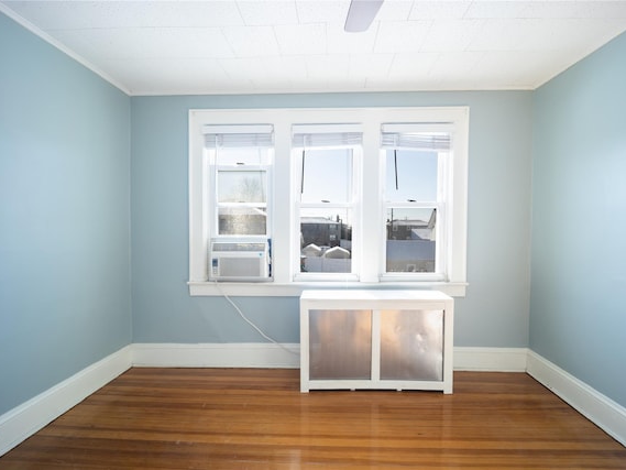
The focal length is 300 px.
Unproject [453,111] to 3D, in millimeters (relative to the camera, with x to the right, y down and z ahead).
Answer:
(1307, -1140, 2784)

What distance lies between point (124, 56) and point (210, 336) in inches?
96.2

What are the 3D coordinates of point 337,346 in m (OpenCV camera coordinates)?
(0.21, 0.93, 2.53)

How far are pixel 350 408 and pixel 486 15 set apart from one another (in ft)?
9.07

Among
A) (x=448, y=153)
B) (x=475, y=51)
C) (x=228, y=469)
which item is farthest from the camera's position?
(x=448, y=153)

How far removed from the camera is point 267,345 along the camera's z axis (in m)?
2.93

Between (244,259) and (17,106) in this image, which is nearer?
(17,106)

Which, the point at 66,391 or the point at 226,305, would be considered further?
the point at 226,305

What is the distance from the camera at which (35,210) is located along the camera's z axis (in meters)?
2.05

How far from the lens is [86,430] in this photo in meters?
2.07

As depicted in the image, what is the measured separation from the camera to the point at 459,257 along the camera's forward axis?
9.27 feet

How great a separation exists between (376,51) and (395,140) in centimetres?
85

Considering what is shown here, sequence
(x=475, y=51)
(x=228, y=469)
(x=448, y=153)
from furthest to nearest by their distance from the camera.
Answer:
1. (x=448, y=153)
2. (x=475, y=51)
3. (x=228, y=469)

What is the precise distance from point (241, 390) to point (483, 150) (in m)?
3.01

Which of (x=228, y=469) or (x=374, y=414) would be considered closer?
(x=228, y=469)

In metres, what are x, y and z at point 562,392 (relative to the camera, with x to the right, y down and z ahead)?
(1.98, 1.24, 2.35)

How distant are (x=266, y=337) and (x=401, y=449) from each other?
4.93ft

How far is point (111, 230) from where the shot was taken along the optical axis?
108 inches

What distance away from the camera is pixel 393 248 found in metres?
2.99

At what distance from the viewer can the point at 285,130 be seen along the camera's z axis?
2.90m

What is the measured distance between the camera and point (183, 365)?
2.97 m

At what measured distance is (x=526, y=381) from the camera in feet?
8.58

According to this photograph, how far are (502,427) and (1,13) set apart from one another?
405 centimetres
